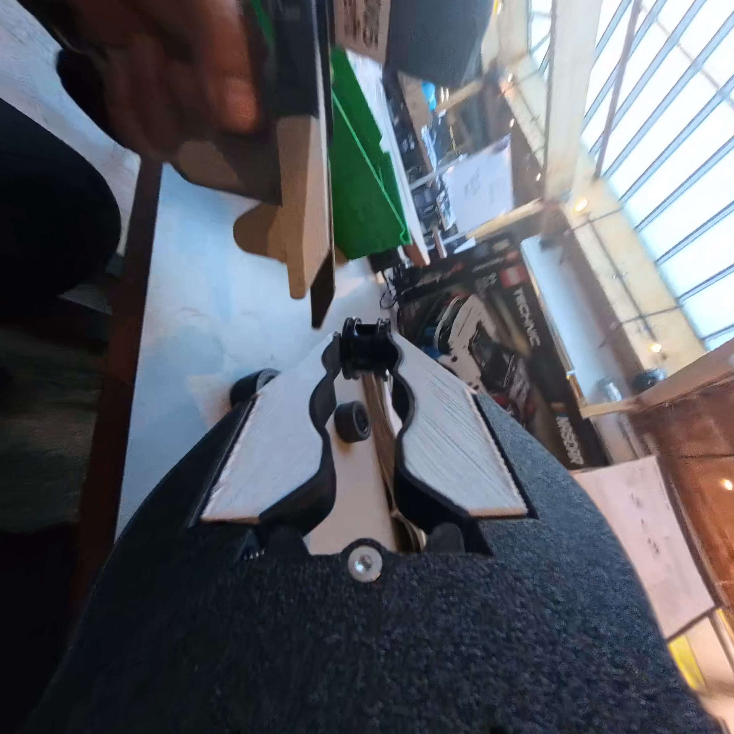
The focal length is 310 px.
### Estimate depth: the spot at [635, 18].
From where the picture was taken, the spot at [635, 18] is about 401.7 cm away.

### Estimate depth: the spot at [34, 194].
From where the picture was taken, the spot at [34, 194] is about 23.1 cm away.

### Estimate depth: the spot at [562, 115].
From where the picture was taken, the spot at [562, 115] is about 486.9 cm away.

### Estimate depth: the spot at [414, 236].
From where the picture was taken, the spot at [414, 236] is about 79.4 cm away.

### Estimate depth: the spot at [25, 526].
From where the picture was taken, the spot at [25, 526] is about 56.5 cm away.

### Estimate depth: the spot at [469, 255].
From where the picture was taken, the spot at [469, 255] is about 63.5 cm away.

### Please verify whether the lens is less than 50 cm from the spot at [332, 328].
Yep.

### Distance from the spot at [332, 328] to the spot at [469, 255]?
Straight-line distance, the spot at [469, 255] to the spot at [332, 328]: 40.3 cm.

